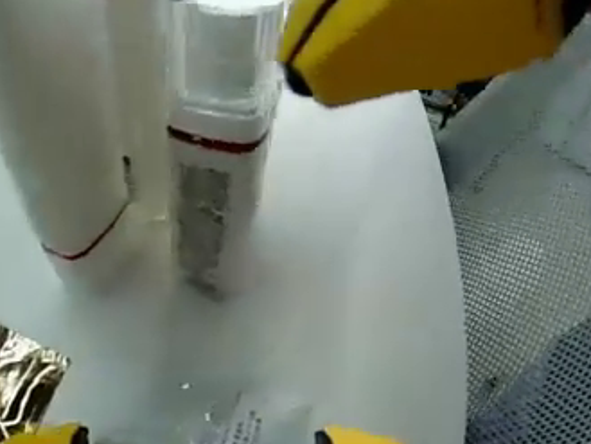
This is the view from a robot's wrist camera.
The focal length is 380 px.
**Question:** Which lies at the greater depth: point column 475, row 286 or point column 78, row 317?
**Answer:** It's point column 475, row 286.

**Question:** Tell me: point column 13, row 132 or point column 361, row 374, which is nearer the camera?
**Answer:** That would be point column 13, row 132.

**Question:** Not the pixel distance, the real one: how far is point column 361, row 374 from point column 78, row 317?
**Answer:** Best guess: 12.6 centimeters.

**Question:** From the camera's viewpoint, is point column 4, row 97 closer in than point column 38, row 405? True or false?
**Answer:** True.

**Question:** how far away is point column 480, row 236 from the camera in this shot
**Answer:** About 23.6 centimeters from the camera.

**Question:** How far apart, point to point, are point column 38, row 405 and point column 13, row 132?
**Answer:** 10.4 centimeters or so.

**Question:** distance from point column 475, row 286 to point column 480, row 236?
**Answer:** Best guess: 4.0 centimeters.

